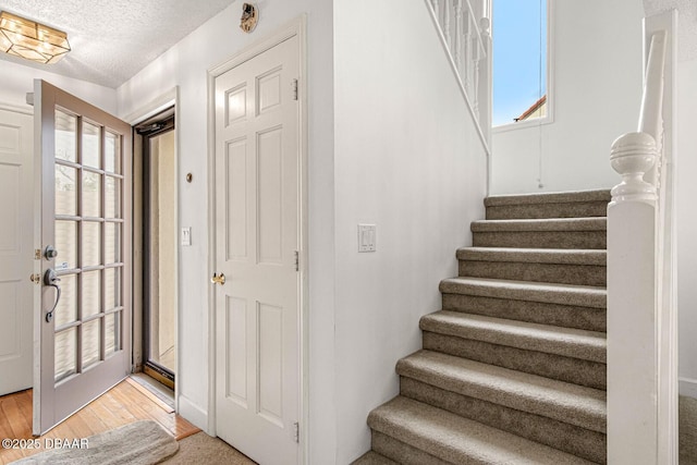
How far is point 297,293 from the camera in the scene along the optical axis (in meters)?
1.71

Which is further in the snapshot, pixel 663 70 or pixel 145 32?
pixel 145 32

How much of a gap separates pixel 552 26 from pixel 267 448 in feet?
13.5

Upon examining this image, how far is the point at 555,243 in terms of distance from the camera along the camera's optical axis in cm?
232

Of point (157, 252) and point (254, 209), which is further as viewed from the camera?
point (157, 252)

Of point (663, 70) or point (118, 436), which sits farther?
point (118, 436)

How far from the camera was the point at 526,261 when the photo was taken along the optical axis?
2.22 metres

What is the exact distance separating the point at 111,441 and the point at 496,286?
7.94 ft

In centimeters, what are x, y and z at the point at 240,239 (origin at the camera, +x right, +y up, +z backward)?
(-61, -4, -206)

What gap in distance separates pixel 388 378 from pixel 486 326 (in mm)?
584

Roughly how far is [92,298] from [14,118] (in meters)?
1.56

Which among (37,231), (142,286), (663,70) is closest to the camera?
(663,70)

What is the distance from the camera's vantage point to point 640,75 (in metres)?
3.02

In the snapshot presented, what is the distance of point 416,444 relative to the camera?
1.57 meters

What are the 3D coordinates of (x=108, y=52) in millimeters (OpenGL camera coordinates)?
(-1746, 1307, -2646)

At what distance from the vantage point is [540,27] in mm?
3473

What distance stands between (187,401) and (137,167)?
2025mm

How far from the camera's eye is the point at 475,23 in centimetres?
287

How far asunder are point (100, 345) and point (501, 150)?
3.99m

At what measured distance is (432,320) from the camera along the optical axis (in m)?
2.07

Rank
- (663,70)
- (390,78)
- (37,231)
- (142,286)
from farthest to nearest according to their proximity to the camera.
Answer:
1. (142,286)
2. (37,231)
3. (390,78)
4. (663,70)

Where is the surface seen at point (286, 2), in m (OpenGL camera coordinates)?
(-0.30, 1.11, -1.76)

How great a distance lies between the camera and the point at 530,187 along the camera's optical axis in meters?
3.54
